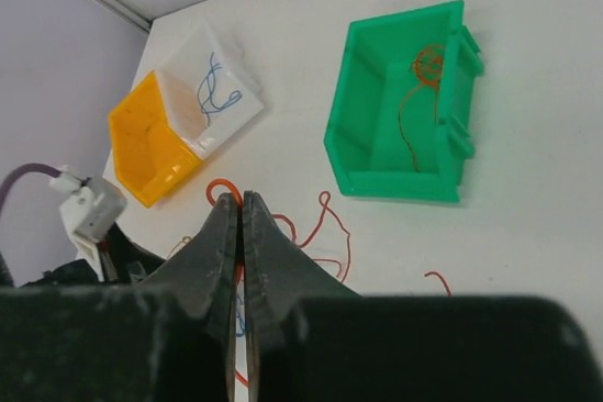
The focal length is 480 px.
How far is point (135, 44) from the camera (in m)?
1.026
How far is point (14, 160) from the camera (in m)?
0.828
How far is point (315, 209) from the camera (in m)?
0.548
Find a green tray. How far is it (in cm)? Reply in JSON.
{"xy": [366, 135], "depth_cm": 51.5}
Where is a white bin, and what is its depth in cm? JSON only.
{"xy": [208, 86], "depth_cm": 76.4}
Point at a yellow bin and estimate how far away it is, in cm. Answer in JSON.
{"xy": [153, 149], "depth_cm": 79.7}
